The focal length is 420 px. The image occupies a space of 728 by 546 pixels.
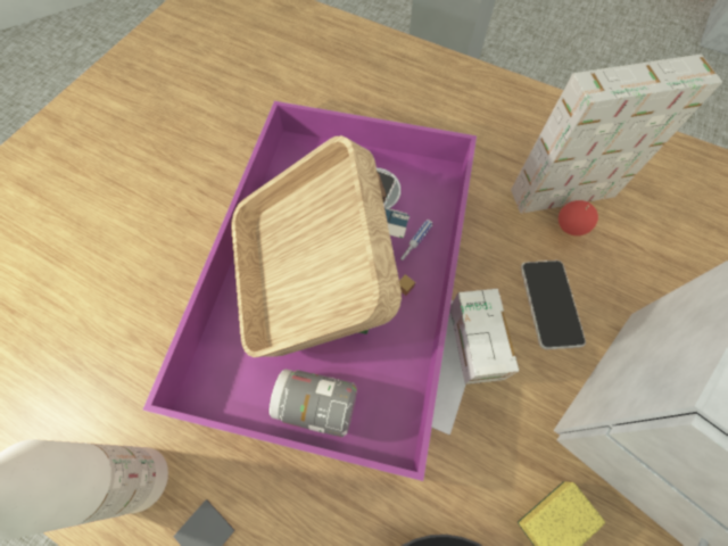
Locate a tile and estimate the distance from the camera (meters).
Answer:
[205,528], 0.595 meters

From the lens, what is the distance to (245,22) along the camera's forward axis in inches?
41.02

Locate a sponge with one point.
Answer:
[562, 519]

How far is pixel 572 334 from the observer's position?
70.5 centimetres

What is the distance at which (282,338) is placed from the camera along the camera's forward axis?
0.645 metres

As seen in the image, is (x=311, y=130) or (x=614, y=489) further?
(x=311, y=130)

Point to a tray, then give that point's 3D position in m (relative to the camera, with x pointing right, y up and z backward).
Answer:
(314,254), at (-0.073, 0.028, -0.624)

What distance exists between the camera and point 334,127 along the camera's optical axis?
851mm

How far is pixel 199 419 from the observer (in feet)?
1.930

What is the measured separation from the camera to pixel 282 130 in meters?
0.888

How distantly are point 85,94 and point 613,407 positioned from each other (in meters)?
1.166

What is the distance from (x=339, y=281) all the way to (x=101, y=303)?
455 mm

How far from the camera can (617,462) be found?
0.543 metres

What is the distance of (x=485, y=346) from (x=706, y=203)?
22.79 inches

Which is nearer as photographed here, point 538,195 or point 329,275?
point 329,275

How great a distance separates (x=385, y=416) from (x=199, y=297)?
349 millimetres

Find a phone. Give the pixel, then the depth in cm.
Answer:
[552, 305], 72.7 cm

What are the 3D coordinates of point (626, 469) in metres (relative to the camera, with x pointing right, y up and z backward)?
(0.335, -0.250, -0.538)

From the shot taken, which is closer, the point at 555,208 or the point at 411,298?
the point at 411,298

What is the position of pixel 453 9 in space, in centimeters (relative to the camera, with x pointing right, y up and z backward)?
(35.4, 104.5, -167.5)

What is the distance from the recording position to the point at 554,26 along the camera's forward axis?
2167 mm
